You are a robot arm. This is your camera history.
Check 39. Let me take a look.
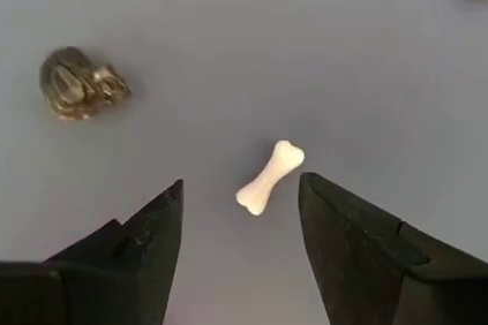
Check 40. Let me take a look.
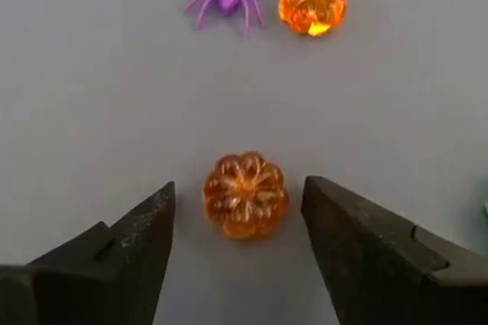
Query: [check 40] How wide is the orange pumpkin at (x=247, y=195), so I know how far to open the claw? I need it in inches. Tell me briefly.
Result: About 0.9 inches.
